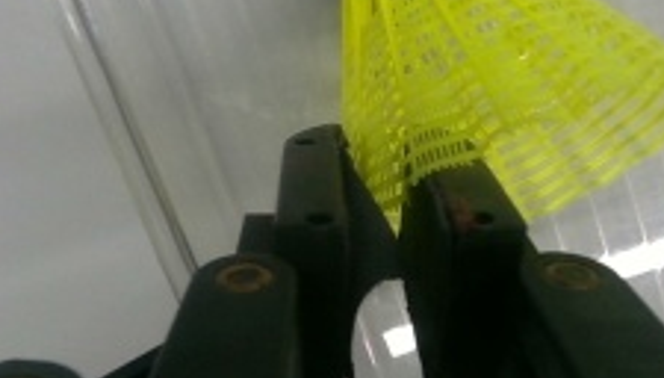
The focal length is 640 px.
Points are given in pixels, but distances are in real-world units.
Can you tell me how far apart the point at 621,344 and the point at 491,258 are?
0.020 metres

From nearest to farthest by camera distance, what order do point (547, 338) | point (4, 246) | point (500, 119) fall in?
1. point (547, 338)
2. point (500, 119)
3. point (4, 246)

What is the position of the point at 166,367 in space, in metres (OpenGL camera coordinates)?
(-0.017, -0.018, -0.063)

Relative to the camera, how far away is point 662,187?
0.516 feet

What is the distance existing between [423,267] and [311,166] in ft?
0.077

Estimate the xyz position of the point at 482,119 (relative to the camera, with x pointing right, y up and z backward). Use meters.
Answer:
(0.024, 0.011, -0.101)

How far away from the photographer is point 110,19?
14.0 cm

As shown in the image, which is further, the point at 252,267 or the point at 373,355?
the point at 373,355

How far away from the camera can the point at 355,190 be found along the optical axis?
0.103 metres

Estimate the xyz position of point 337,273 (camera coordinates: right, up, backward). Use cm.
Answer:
(0.1, -1.1, -8.3)

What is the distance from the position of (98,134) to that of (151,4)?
30mm

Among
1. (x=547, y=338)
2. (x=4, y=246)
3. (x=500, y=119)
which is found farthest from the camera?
(x=4, y=246)

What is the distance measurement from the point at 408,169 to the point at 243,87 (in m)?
0.058

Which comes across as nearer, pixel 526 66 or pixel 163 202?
pixel 526 66

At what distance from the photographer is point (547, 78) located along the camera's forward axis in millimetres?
103

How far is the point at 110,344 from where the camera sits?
0.145 m

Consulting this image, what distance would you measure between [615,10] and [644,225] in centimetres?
5.3

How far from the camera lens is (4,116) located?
139 mm

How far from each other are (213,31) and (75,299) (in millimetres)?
67

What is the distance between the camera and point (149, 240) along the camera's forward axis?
0.144 metres

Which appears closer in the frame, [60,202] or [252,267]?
[252,267]

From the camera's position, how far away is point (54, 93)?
5.50 inches

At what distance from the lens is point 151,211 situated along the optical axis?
144 millimetres
